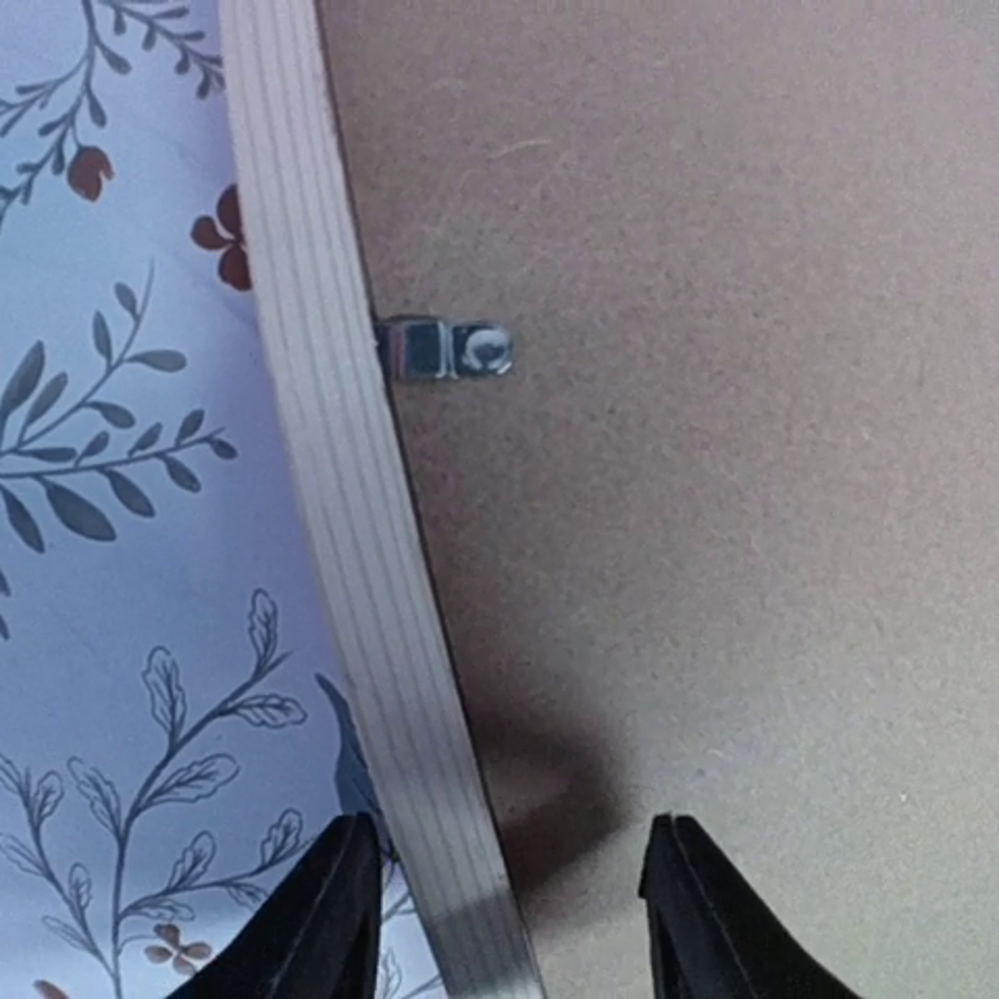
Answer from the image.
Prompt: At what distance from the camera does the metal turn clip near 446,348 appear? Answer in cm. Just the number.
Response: 10.0

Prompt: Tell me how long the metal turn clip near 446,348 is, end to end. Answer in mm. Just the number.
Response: 19

